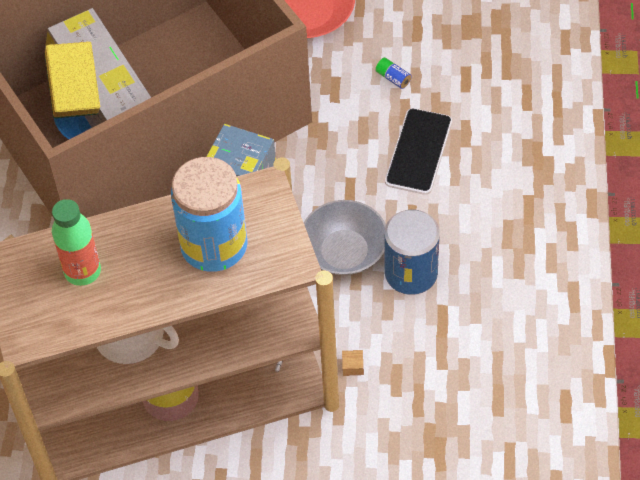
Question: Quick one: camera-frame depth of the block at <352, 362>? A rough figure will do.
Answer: ~231 cm

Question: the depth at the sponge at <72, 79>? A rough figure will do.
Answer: ~240 cm

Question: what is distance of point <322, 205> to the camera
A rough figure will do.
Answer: ~243 cm

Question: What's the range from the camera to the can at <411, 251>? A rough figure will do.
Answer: ~229 cm

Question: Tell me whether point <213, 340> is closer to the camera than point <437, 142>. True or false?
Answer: true

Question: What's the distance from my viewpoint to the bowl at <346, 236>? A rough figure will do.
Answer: ~244 cm

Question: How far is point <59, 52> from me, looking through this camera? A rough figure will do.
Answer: ~241 cm

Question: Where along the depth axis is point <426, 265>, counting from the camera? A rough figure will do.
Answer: ~233 cm

